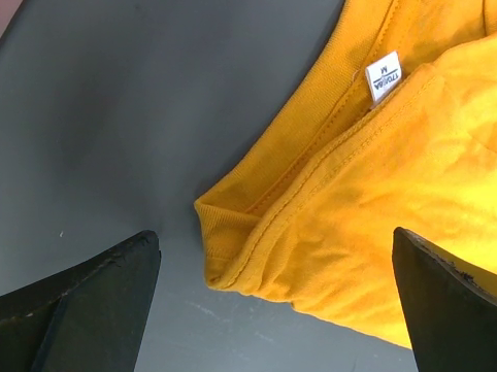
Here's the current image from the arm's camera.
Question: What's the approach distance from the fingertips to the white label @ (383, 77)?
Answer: 0.054 meters.

